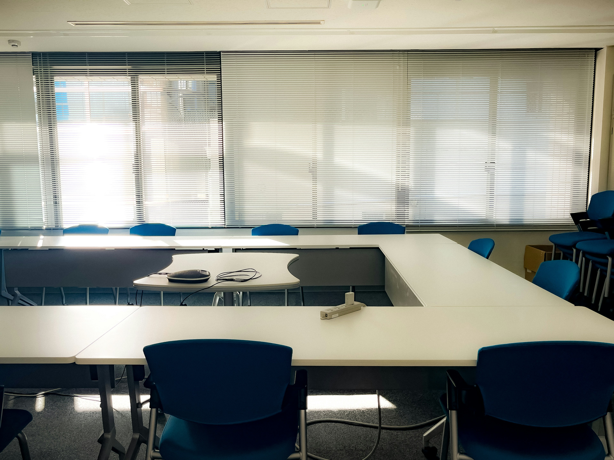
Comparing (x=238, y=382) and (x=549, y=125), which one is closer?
(x=238, y=382)

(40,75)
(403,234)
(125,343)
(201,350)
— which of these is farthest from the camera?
(40,75)

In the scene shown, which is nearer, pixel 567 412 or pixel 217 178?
pixel 567 412

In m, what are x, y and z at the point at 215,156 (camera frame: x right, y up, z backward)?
(-1.17, 0.95, -5.30)

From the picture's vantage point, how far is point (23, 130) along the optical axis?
5.26 metres

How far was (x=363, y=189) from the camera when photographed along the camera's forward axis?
17.5 ft

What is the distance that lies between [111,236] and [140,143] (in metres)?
1.53

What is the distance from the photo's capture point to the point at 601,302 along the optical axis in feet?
13.7

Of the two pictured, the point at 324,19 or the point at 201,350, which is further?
the point at 324,19

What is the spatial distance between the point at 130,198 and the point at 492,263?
4.37m

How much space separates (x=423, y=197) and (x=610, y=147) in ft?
7.63

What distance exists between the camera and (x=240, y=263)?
3.03 m

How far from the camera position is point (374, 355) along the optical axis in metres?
1.43

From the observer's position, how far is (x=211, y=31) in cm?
435

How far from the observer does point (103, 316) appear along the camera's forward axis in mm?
1886

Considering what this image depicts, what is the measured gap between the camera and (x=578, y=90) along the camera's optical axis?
5152 millimetres

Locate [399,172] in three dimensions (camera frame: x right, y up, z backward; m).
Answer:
(1.18, 0.74, -5.29)

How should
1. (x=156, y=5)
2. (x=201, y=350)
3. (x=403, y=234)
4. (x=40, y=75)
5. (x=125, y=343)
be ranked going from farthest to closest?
(x=40, y=75) > (x=403, y=234) > (x=156, y=5) > (x=125, y=343) > (x=201, y=350)

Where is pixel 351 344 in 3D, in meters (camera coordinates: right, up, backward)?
(0.17, -0.42, -1.53)

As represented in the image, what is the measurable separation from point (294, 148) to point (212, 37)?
61.8 inches

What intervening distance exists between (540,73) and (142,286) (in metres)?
5.23

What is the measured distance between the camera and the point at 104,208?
5.34m

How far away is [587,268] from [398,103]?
2.93 m
